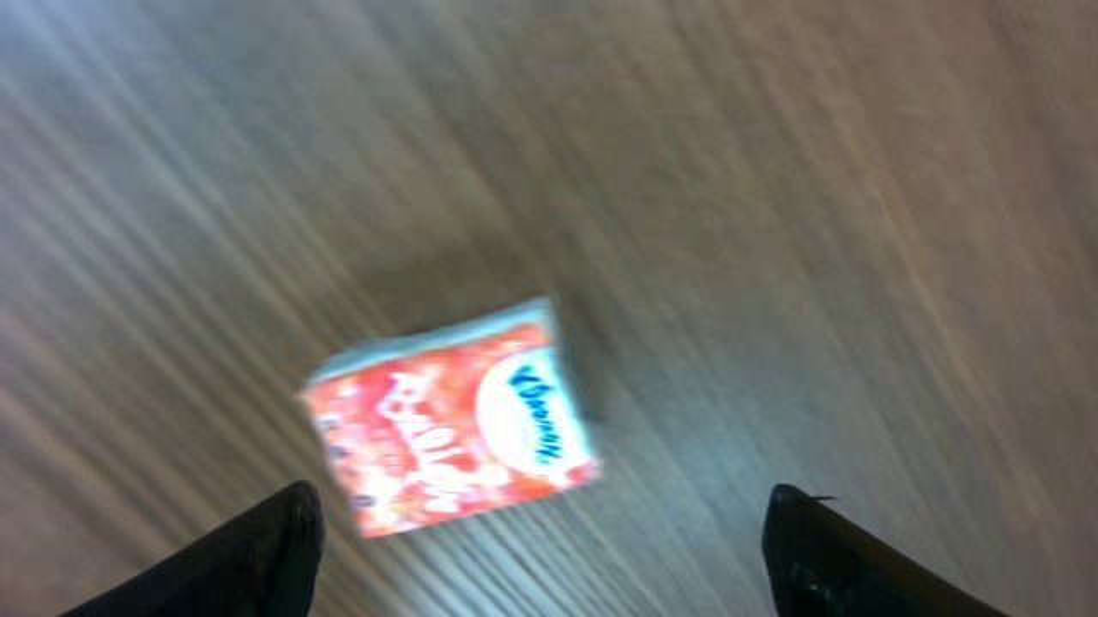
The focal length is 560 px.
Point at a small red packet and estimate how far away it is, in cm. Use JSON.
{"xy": [443, 412], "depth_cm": 14.5}
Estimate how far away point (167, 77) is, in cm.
15.1
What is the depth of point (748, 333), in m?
0.171
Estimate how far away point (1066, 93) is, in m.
0.151
